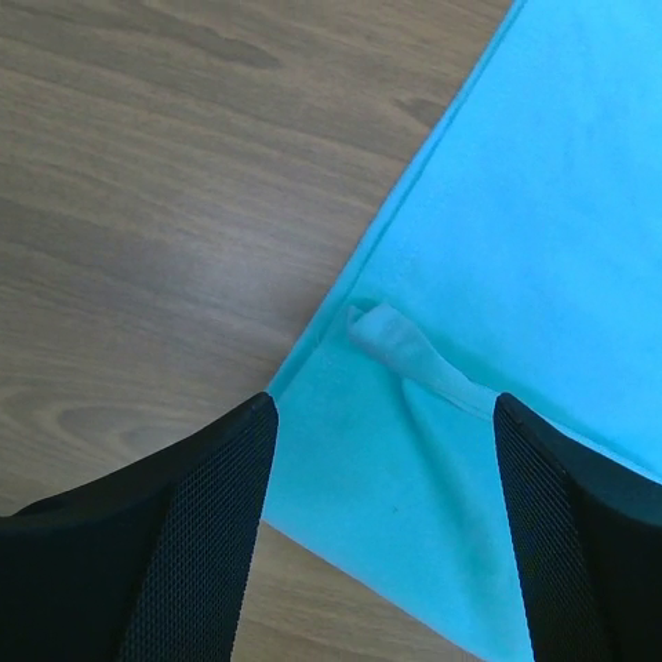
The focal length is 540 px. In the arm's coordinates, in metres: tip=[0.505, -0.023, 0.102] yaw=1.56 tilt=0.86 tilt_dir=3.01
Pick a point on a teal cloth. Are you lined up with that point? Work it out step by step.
Teal cloth: at (608, 242)
Going straight down, the gripper lands at: (362, 377)
Gap right in the image: about 0.108 m
Gap up in the image: about 0.059 m
Image right, in the arm's axes = (cos(yaw), sin(yaw)) = (cos(1.56), sin(1.56)) = (0.011, 1.000)
Image up, in the arm's axes = (-sin(yaw), cos(yaw)) = (-1.000, 0.011)
Move = gap right * image right + gap up * image up = 0.108 * (0.011, 1.000) + 0.059 * (-1.000, 0.011) = (-0.058, 0.109) m
Goal = tip + move = (0.505, -0.023) + (-0.058, 0.109) = (0.447, 0.086) m
Distance to move = sqrt((-0.058)^2 + 0.109^2) = 0.123 m
Lined up (within 0.02 m)? 0.123 >= 0.02, so no
